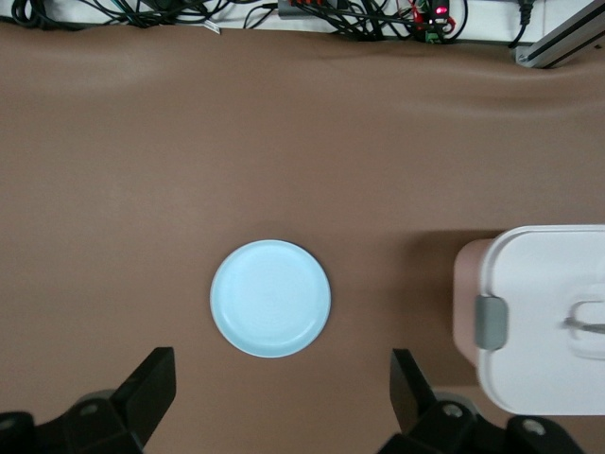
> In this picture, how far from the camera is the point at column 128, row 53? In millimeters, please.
581 mm
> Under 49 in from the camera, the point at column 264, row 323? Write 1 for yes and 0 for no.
1
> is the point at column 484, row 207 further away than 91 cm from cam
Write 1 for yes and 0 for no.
0
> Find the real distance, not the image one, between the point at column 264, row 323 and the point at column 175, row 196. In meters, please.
0.248 m
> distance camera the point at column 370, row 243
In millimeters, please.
597 mm
